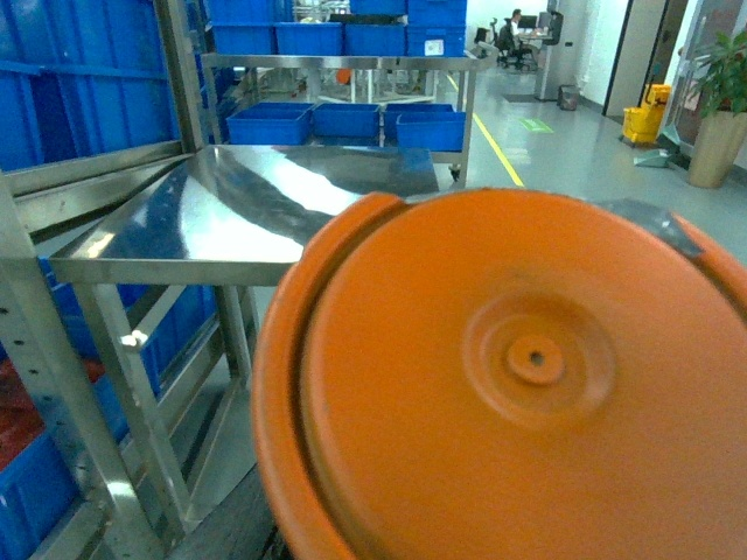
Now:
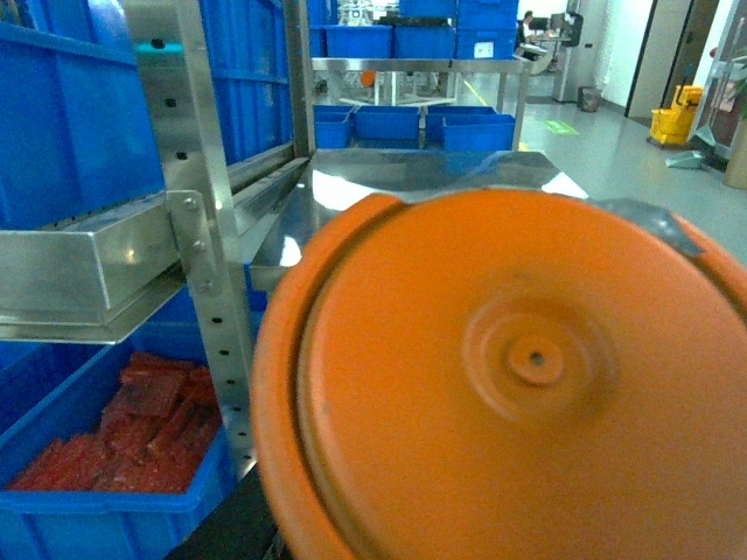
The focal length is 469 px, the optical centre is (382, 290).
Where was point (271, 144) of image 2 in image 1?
[152, 139]
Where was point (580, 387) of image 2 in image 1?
moved
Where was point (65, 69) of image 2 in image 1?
out of view
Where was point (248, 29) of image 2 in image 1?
[105, 26]
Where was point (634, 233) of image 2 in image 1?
moved
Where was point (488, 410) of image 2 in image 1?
moved
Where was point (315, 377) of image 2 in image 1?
moved
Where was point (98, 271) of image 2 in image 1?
out of view
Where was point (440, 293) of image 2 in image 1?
moved
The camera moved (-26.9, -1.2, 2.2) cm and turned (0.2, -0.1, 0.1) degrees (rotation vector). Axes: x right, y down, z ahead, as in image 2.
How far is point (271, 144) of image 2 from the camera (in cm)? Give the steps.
Match in image 1: (152, 139)
Lens distortion: small
Corrected for the turn = (152, 139) rotated by (-0.2, 0.1, -0.1) degrees = (153, 141)
Disparity in x = 153 − 271 = -118 px
Pixels from centre = 153 − 382 = -229 px
Depth = (focal length × move right − pixels from centre × move ahead) ÷ disparity = (469 × (-26.9) − (-229) × 2.2) ÷ (-118) = (-12616.1 − (-503.8)) ÷ (-118) = -12112.3 ÷ (-118) = 102.6 cm
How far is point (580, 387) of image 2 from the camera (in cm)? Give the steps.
Match in image 1: it moved, so can't triangulate
Estimated depth ≈ 7.7 cm
